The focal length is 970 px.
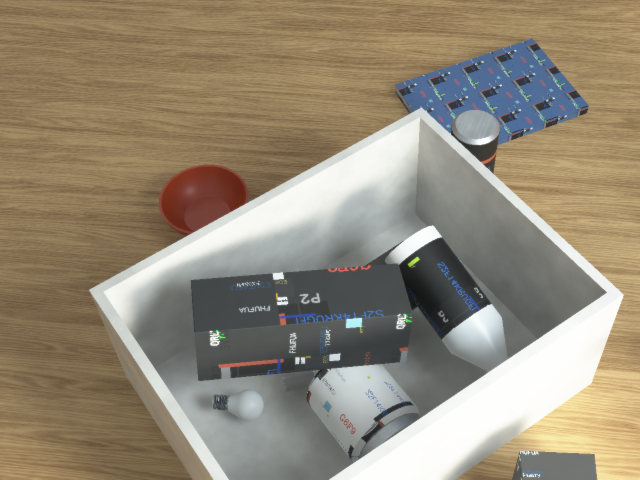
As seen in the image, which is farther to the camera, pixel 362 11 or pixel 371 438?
pixel 362 11

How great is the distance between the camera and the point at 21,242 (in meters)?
1.175

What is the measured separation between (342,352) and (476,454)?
16.9 cm

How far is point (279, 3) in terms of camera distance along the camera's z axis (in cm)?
141.8

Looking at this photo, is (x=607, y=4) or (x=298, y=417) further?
(x=607, y=4)

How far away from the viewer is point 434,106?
1258 mm

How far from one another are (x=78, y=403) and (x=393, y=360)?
348mm

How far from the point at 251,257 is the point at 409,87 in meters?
0.389

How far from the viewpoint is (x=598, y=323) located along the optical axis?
901 mm

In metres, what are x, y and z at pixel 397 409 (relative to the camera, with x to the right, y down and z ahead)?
(0.074, 0.162, 0.924)

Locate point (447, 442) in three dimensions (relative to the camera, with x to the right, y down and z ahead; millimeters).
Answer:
(116, 183, 875)

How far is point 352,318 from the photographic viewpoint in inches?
35.47

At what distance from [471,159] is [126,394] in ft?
1.459

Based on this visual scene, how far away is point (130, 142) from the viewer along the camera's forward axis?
4.152 feet

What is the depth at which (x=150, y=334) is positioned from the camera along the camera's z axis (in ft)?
3.316

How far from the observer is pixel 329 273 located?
0.942m

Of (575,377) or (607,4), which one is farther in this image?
(607,4)
